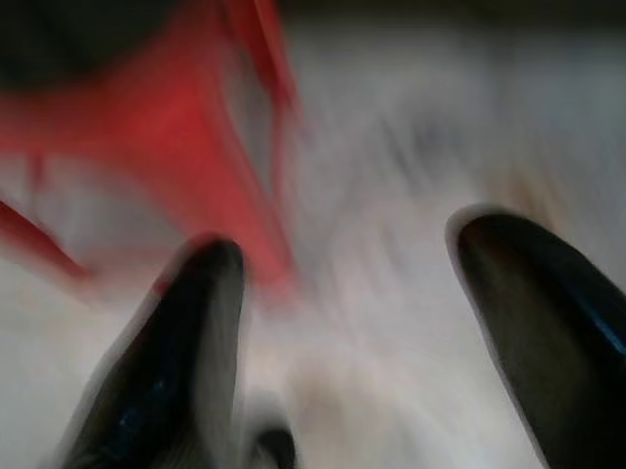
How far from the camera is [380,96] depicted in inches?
32.66

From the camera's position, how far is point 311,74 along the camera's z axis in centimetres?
83.1

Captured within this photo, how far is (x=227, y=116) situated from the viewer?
31.7cm

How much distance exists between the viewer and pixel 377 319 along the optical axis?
644 millimetres

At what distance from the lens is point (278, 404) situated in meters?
0.609

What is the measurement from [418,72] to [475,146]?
17.5 cm

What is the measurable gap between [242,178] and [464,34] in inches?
26.90

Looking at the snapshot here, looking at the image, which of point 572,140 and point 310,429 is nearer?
point 310,429

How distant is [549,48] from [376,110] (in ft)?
1.204

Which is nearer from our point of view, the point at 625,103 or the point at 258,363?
the point at 258,363

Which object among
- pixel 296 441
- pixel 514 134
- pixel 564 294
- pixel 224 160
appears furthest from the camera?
pixel 514 134

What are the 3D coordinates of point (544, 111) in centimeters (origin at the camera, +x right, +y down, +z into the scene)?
(43.1, -22.9, 85.0)

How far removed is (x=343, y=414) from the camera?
60.8 centimetres

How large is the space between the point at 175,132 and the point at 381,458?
510 millimetres

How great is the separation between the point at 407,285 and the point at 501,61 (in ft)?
1.648

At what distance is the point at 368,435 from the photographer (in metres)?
0.601

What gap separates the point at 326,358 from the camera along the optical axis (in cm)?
62.7

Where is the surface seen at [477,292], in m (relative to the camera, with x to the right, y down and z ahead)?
(0.034, 0.012, 0.095)

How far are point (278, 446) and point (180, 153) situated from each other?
43.3 cm

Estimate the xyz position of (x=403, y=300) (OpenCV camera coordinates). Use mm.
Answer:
(131, 95, 655)

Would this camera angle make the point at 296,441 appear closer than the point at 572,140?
Yes

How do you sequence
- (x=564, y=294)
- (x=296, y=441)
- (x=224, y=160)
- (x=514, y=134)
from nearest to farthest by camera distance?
(x=564, y=294) < (x=224, y=160) < (x=296, y=441) < (x=514, y=134)

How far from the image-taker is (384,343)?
2.085 feet
